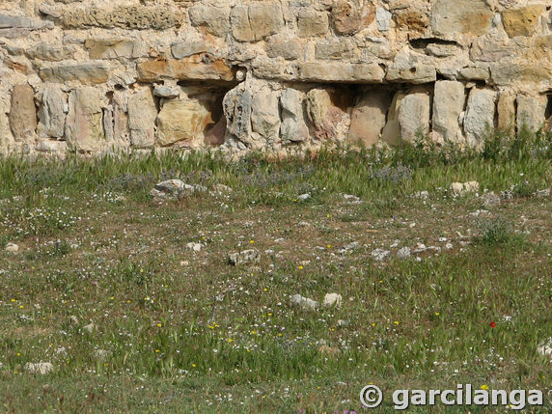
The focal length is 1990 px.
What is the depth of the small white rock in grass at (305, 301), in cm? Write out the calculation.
Edge pixels: (289, 297), (317, 307)
Real size ≈ 12.5 cm
Size in the image = √((317 − 289)² + (307 − 297)²) = 30 px
Depth = focal length × real size ÷ size in the image = 1990 × 12.5 ÷ 30 = 829.2 cm
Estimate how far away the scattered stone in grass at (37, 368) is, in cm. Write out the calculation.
Edge pixels: (25, 368), (53, 368)
Real size ≈ 10.5 cm
Size in the image = 53 − 25 = 28 px
Depth = focal length × real size ÷ size in the image = 1990 × 10.5 ÷ 28 = 746.2 cm
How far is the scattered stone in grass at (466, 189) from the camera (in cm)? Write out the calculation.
Edge pixels: (450, 188), (479, 186)
Real size ≈ 16.3 cm
Size in the image = √((479 − 450)² + (188 − 186)²) = 29 px
Depth = focal length × real size ÷ size in the image = 1990 × 16.3 ÷ 29 = 1118.5 cm
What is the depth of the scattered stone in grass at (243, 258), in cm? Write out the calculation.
Edge pixels: (227, 259), (260, 255)
Real size ≈ 15.8 cm
Size in the image = √((260 − 227)² + (259 − 255)²) = 33 px
Depth = focal length × real size ÷ size in the image = 1990 × 15.8 ÷ 33 = 952.8 cm
